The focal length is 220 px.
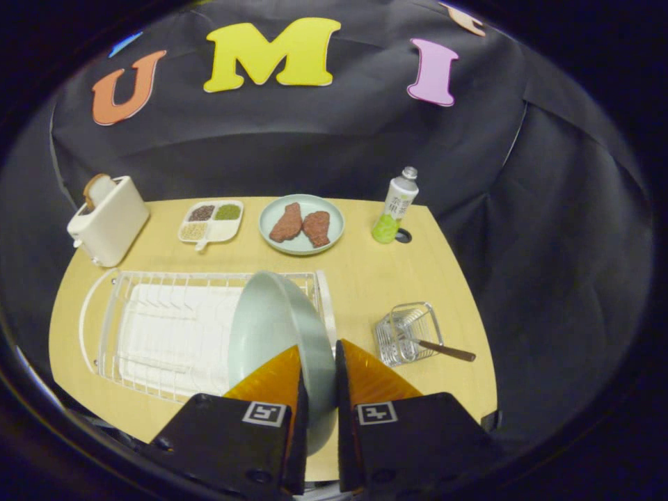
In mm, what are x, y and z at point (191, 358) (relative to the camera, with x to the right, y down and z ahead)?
(-239, 209, 276)

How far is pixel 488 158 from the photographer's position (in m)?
0.637

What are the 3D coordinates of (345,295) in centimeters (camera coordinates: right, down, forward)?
(2.3, 10.3, 44.1)

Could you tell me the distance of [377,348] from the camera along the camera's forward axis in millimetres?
358

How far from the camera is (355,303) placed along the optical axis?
43.1 centimetres

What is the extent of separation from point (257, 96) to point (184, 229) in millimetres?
458

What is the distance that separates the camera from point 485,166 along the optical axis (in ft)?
2.200

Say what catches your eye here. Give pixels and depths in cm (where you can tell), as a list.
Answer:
- pale green plate (273, 327)
- table (360, 278): 47.5 cm
- spoon (447, 350): 25.5 cm
- white dish rack (165, 334): 29.3 cm
- wire basket (405, 334)
- divided tray (211, 221): 52.3 cm

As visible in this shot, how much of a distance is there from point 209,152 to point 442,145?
75.0 cm

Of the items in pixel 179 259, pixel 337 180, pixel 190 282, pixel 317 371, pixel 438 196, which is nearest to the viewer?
pixel 317 371

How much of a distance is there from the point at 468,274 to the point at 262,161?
39.42 inches

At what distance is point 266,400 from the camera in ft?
0.236

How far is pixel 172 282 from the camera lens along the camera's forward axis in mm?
373

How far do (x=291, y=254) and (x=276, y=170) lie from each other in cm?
34.2

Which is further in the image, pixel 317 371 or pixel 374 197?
pixel 374 197

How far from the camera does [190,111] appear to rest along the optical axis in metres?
0.403

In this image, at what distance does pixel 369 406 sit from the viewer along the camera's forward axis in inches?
2.48

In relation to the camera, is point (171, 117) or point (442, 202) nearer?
point (171, 117)
